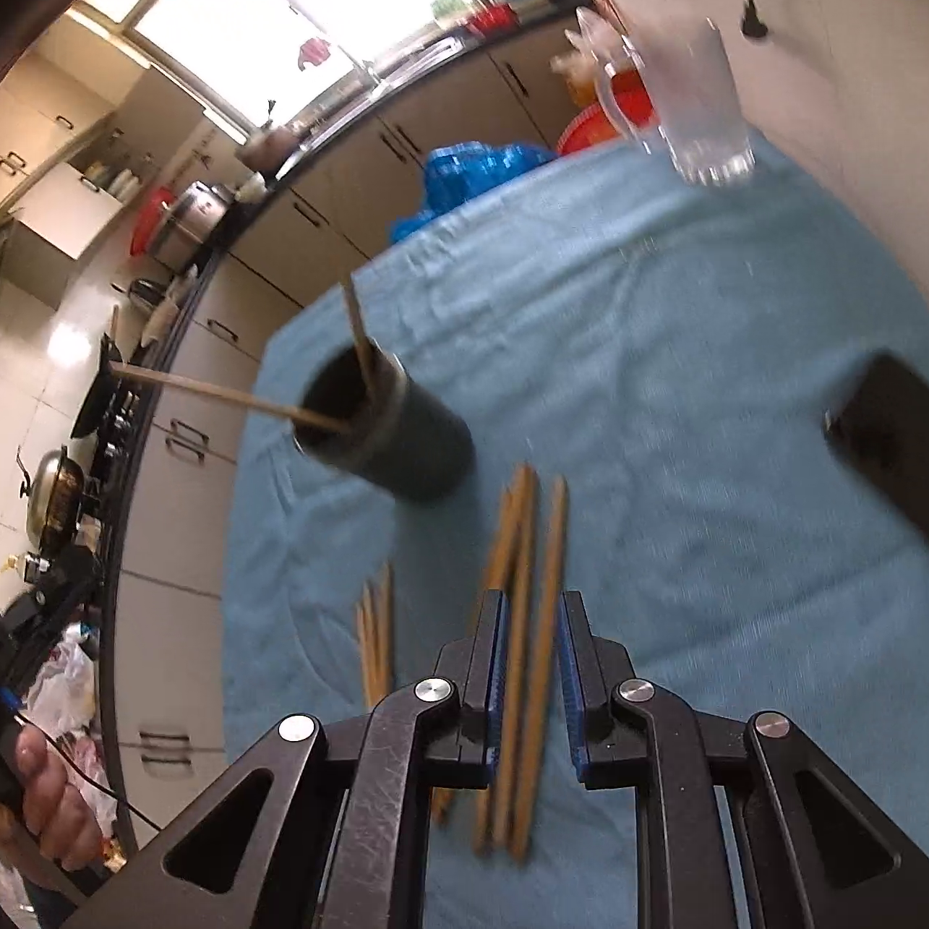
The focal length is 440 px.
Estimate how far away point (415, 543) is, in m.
0.311
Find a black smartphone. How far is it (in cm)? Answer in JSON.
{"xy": [902, 418], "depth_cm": 18.0}
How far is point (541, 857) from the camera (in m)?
0.193
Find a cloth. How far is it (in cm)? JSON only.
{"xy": [621, 327], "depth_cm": 29.3}
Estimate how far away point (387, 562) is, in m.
0.317
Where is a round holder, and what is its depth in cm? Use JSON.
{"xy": [404, 444], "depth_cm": 25.9}
